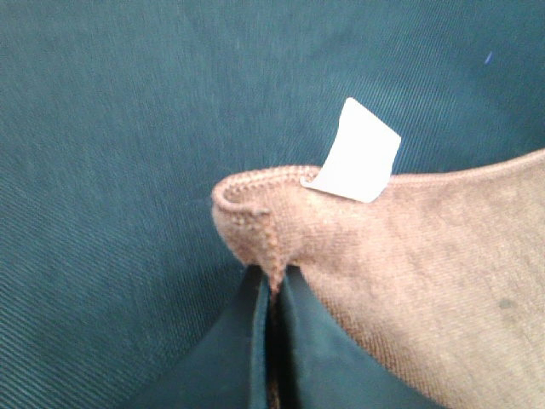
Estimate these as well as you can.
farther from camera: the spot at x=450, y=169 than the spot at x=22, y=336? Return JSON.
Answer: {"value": true}
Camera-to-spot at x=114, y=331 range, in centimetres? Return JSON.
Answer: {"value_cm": 17.3}
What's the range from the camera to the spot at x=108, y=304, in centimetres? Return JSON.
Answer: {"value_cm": 17.9}
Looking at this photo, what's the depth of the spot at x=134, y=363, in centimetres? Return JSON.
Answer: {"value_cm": 16.6}
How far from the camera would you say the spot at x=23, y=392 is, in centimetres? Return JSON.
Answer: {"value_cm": 16.0}
